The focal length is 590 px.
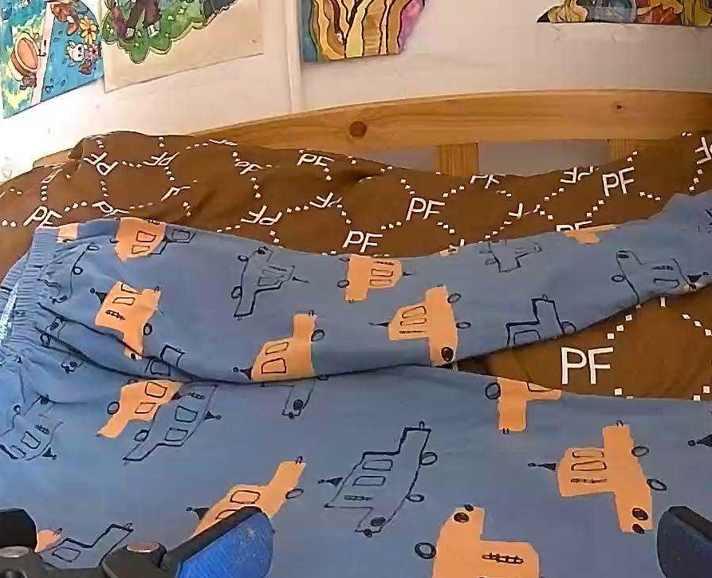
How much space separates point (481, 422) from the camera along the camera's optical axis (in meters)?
0.317

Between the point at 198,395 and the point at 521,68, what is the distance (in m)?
0.519

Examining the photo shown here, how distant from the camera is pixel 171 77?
0.770 meters

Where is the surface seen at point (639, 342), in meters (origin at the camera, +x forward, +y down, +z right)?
(0.333, 0.030, 0.172)

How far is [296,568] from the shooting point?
225mm

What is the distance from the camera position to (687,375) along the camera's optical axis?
0.308 metres

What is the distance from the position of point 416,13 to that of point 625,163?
1.047 ft

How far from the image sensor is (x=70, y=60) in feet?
2.634

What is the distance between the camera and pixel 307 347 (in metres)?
0.374

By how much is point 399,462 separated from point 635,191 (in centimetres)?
36.3

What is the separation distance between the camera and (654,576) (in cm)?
17.8

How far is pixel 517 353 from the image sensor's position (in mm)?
349

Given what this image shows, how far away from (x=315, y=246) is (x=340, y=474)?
287 millimetres

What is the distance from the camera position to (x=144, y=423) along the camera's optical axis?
36.9 centimetres

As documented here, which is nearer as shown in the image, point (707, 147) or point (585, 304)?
point (585, 304)

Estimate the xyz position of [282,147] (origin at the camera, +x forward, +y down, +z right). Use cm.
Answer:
(68.1, -16.5, -8.9)

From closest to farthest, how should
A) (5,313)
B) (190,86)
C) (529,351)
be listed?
(529,351), (5,313), (190,86)

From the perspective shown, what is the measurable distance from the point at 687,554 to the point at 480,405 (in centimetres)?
23.3

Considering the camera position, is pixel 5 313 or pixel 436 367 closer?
pixel 436 367

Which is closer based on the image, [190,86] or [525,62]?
[525,62]

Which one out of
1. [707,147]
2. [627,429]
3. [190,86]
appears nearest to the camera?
[627,429]

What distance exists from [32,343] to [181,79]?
0.484 meters

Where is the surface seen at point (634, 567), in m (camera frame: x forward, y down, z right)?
(0.185, 0.102, 0.101)
